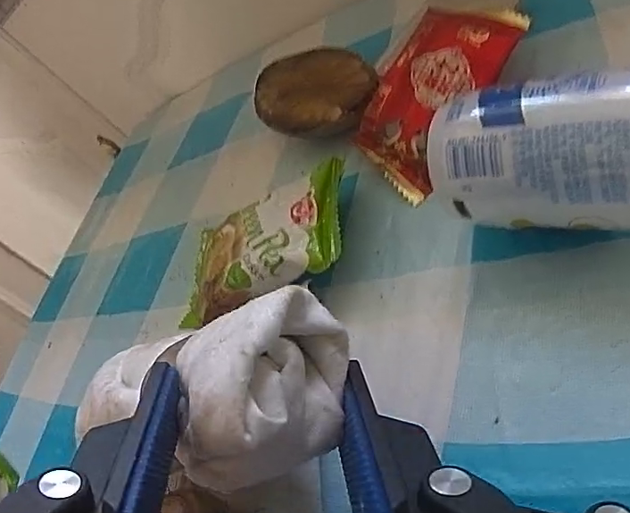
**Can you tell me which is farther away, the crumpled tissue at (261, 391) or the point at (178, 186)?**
the point at (178, 186)

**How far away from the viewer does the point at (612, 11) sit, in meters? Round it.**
about 0.19 meters

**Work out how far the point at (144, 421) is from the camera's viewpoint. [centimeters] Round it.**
about 9 centimeters

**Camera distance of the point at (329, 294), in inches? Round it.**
about 8 inches

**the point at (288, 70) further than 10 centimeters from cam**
yes

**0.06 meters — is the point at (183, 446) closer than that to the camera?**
no

